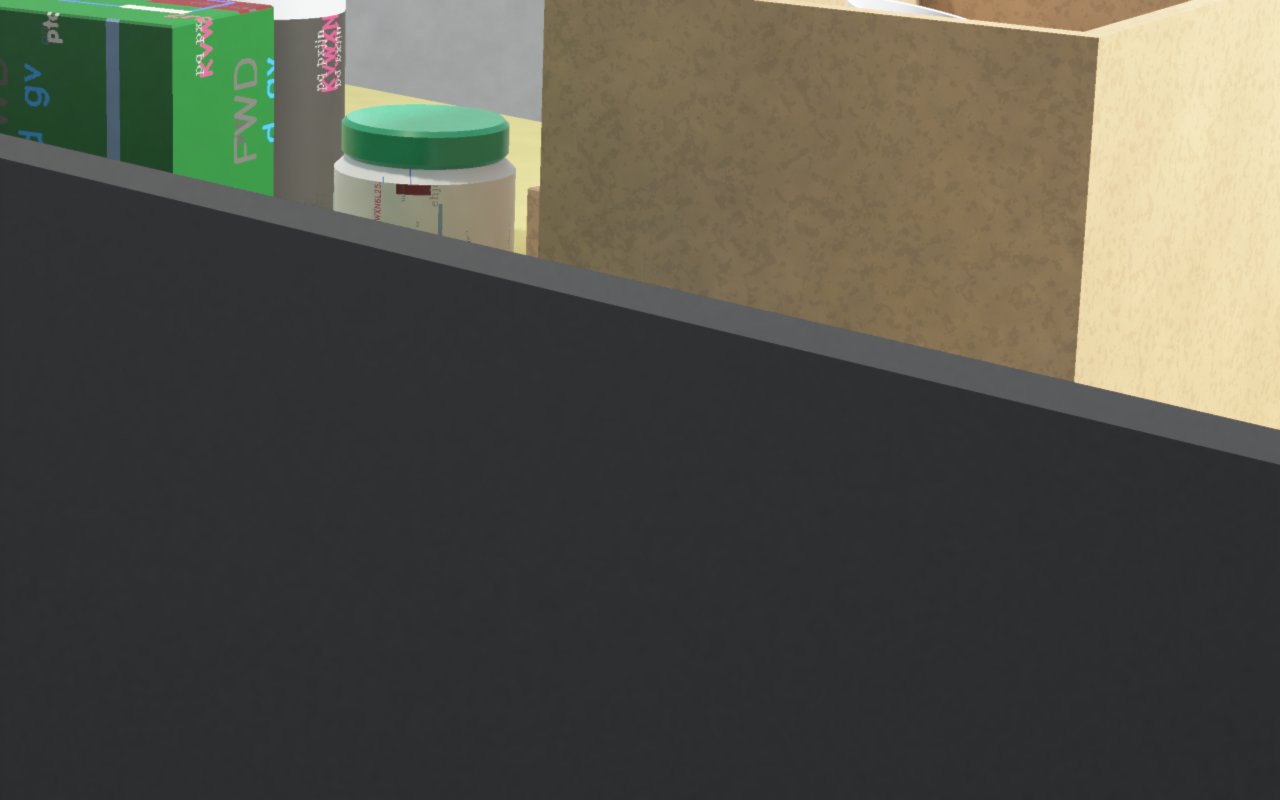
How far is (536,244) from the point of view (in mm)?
1373

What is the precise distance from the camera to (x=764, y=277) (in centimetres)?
103.5

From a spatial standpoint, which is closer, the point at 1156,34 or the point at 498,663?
the point at 498,663

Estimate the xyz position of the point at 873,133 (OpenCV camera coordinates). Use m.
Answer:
(0.075, -0.086, 1.004)

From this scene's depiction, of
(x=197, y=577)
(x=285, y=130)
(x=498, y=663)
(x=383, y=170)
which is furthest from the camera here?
(x=285, y=130)

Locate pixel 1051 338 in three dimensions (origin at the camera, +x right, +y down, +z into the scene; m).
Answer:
(0.131, -0.020, 0.988)

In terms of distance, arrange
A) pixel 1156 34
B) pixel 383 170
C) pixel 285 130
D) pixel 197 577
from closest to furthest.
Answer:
pixel 197 577 < pixel 1156 34 < pixel 383 170 < pixel 285 130

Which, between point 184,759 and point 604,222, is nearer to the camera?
point 184,759

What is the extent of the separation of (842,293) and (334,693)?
1.167 ft

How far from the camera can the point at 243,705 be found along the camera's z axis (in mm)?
732

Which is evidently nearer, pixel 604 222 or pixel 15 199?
pixel 15 199

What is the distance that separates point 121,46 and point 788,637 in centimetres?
42.1

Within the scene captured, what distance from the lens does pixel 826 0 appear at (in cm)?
122.4

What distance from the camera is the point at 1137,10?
125.8 centimetres

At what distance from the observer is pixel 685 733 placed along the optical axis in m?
0.637

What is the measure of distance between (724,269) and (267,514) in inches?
13.94

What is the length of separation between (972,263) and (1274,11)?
0.608ft

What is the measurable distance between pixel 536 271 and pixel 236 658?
0.136m

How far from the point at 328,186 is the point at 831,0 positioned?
12.70 inches

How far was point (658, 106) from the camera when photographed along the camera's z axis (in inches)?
41.01

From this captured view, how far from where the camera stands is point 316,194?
4.757 feet

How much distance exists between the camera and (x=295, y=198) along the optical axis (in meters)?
1.443

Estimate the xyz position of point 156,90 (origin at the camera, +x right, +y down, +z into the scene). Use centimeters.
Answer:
(-14.8, -9.5, 95.5)
